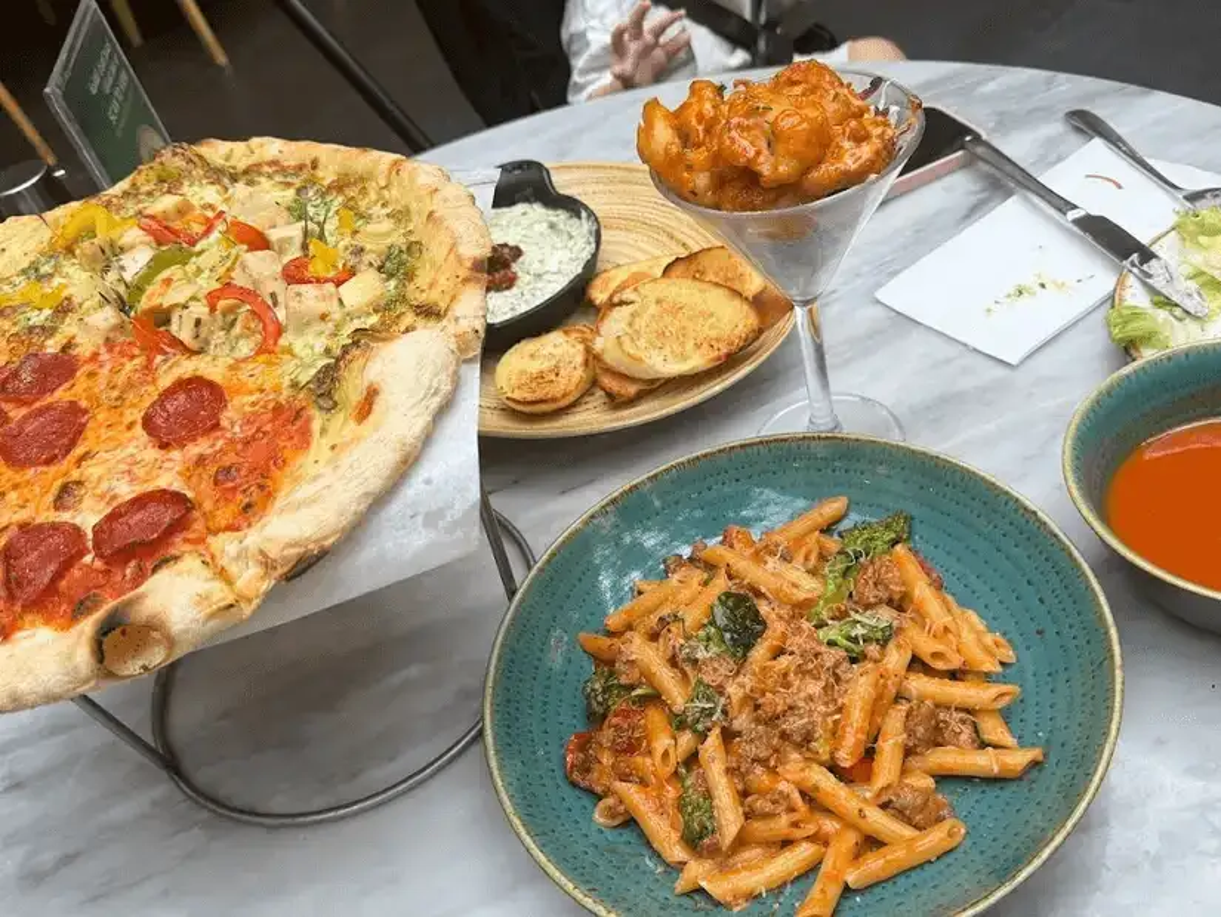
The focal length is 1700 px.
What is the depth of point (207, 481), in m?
0.770
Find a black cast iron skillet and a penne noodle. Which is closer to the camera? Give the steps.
Black cast iron skillet: pixel (572, 292), depth ≈ 95.1 cm
Penne noodle: pixel (977, 762), depth ≈ 68.3 cm
Compare the depths: 68.3 < 95.1
Closer to the camera: penne noodle
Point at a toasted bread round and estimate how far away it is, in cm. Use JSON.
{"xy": [674, 329], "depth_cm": 88.4}
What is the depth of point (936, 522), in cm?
77.6
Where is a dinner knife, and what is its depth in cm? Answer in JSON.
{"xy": [1098, 231], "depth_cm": 90.7}
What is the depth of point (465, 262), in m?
0.814
